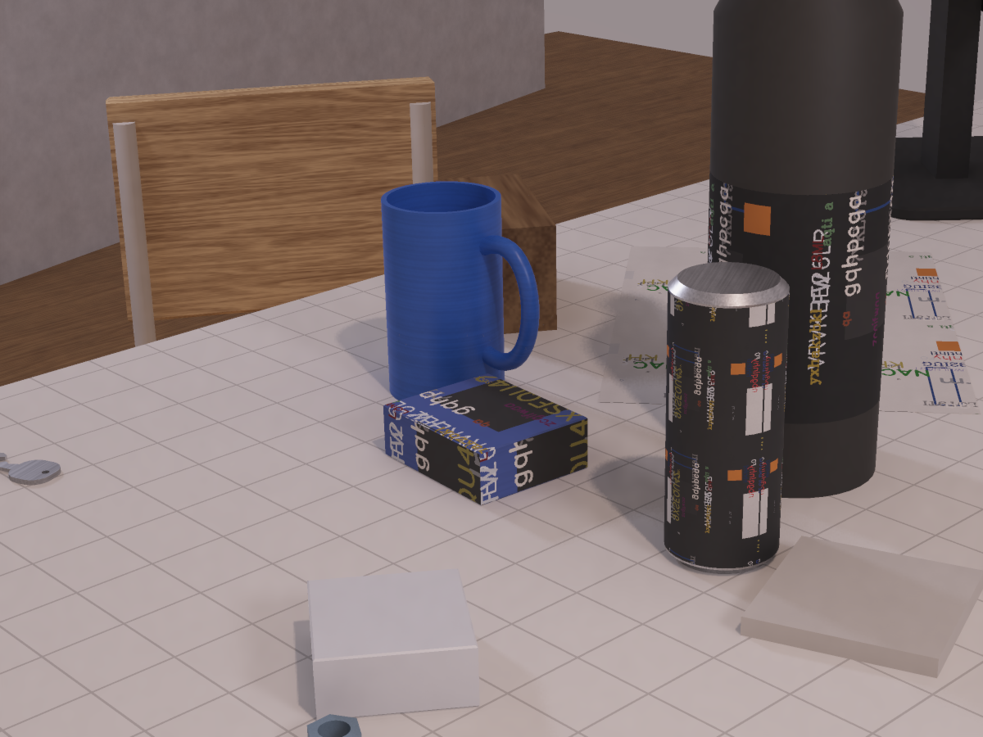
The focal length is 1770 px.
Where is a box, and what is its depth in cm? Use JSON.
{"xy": [486, 437], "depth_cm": 88.1}
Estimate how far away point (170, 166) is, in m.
2.270
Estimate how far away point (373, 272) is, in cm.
237.6
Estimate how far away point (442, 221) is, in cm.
95.4
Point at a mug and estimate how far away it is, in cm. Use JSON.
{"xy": [450, 287], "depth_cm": 96.7}
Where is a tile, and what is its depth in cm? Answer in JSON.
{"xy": [865, 605], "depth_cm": 75.4}
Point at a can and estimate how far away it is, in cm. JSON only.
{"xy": [725, 415], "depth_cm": 77.0}
